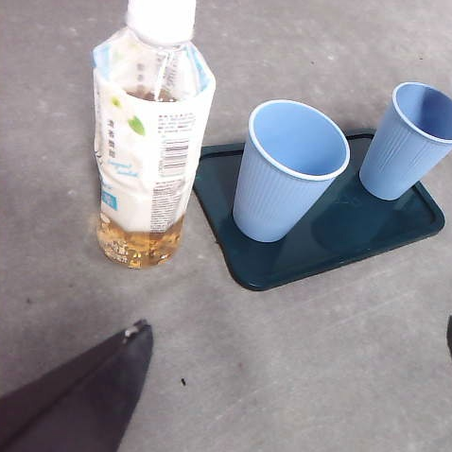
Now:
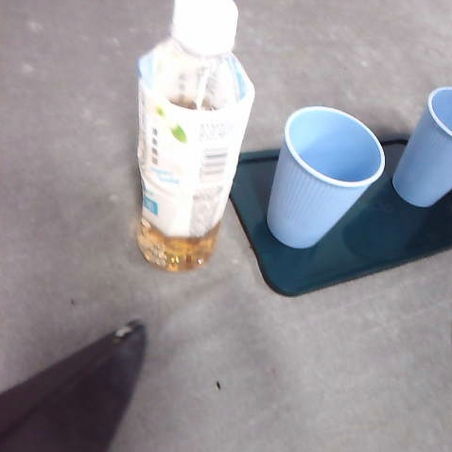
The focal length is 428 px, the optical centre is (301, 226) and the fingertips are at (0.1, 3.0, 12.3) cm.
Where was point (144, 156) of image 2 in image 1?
[101, 148]
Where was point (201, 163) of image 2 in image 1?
[161, 156]
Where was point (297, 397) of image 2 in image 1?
[264, 391]
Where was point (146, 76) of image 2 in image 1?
[101, 66]
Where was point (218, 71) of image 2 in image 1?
[178, 61]
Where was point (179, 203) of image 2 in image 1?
[139, 197]
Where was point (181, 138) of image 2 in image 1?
[139, 130]
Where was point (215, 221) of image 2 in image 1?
[177, 216]
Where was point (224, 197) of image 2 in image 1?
[187, 190]
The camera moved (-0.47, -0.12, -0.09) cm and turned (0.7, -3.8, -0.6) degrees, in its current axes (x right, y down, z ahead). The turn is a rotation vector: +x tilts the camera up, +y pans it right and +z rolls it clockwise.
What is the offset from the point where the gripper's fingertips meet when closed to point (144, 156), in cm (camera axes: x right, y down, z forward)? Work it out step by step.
Match in image 1: (101, 148)
Lens distortion: small
Without the rotation = (101, 148) rotated by (-0.7, 3.8, 0.6) degrees = (136, 154)
Disparity in x = 136 - 144 = -8 px, too small to triangulate
Depth by eye ≈ 26.4 cm
Right of the camera = (x - centre x) · depth / focal length = (144 - 301) · 26.4 / 428 = -9.7 cm
Down from the camera = (y - centre y) · depth / focal length = (156 - 226) · 26.4 / 428 = -4.3 cm
From the fingertips = (right, down, depth) - fingertips = (-9.7, -4.3, 26.4) - (0.1, 3.0, 12.3) = (-9.8, -7.3, 14.1) cm
Would the fingertips close on that exact spot? no
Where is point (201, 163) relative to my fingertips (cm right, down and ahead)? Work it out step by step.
Match in image 1: (161, 156)
Lens distortion: small
Without the rotation = (161, 156) rotated by (-0.7, 3.8, 0.6) degrees = (193, 161)
Disparity in x = 193 - 201 = -8 px, too small to triangulate
Depth by eye ≈ 25.3 cm
Right of the camera = (x - centre x) · depth / focal length = (201 - 301) · 25.3 / 428 = -5.9 cm
Down from the camera = (y - centre y) · depth / focal length = (163 - 226) · 25.3 / 428 = -3.7 cm
From the fingertips = (right, down, depth) - fingertips = (-5.9, -3.7, 25.3) - (0.1, 3.0, 12.3) = (-6.0, -6.7, 13.0) cm
Would the fingertips close on that exact spot? no
